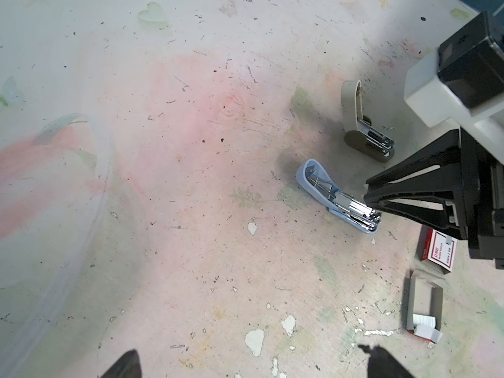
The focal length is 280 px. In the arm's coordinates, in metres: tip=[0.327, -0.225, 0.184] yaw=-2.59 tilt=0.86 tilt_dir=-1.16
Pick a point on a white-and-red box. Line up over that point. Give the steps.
White-and-red box: pixel (439, 245)
Spot straight below the gripper: (218, 334)
Error right in the picture ≈ 0.240 m
Error up in the picture ≈ 0.081 m
Picture right, in the arm's axes = (cos(yaw), sin(yaw)) = (cos(-2.59), sin(-2.59)) = (-0.852, -0.524)
Picture up, in the arm's axes = (-sin(yaw), cos(yaw)) = (0.524, -0.852)
Move = error right × picture right + error up × picture up = 0.240 × (-0.852, -0.524) + 0.081 × (0.524, -0.852) = (-0.162, -0.195) m
Target = tip + move = (0.327, -0.225) + (-0.162, -0.195) = (0.165, -0.420) m
Distance to move = √((-0.162)² + (-0.195)²) = 0.254 m
Lined up already (within 0.02 m)? 0.254 ≥ 0.02, so no
